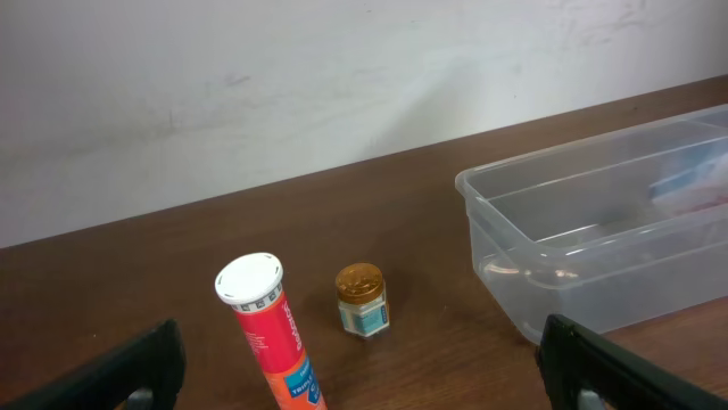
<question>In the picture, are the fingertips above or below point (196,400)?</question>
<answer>above</answer>
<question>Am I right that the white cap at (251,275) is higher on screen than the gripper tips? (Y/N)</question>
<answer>Y</answer>
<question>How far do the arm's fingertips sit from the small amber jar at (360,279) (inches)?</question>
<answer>7.9 inches</answer>
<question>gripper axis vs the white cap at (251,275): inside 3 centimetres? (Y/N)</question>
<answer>N</answer>
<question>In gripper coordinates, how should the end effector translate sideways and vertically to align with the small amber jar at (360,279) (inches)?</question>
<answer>left 0.1 inches, down 4.3 inches</answer>
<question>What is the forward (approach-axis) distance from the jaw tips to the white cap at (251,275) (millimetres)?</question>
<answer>74 millimetres</answer>
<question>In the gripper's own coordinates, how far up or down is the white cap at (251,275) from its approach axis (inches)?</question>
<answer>down 1.4 inches</answer>
